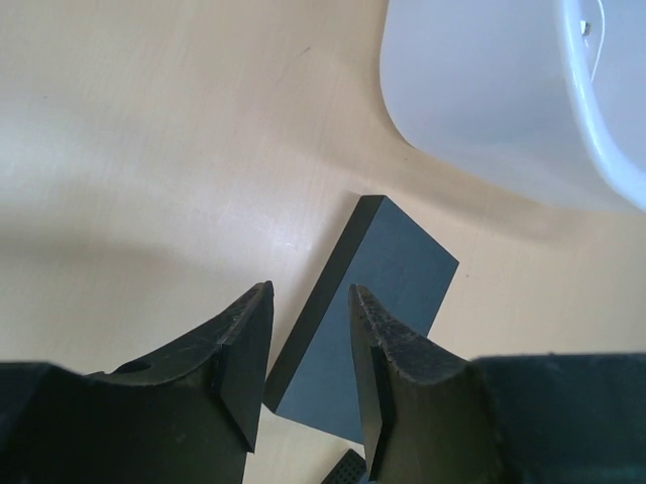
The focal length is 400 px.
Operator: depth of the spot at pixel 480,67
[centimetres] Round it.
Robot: 21 centimetres
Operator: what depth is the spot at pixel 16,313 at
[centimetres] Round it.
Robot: 18 centimetres
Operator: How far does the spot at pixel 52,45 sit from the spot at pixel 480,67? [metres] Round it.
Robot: 0.21 metres
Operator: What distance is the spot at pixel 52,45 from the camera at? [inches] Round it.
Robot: 7 inches
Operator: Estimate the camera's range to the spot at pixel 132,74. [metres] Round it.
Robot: 0.20 metres
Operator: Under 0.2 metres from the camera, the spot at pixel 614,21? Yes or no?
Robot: no
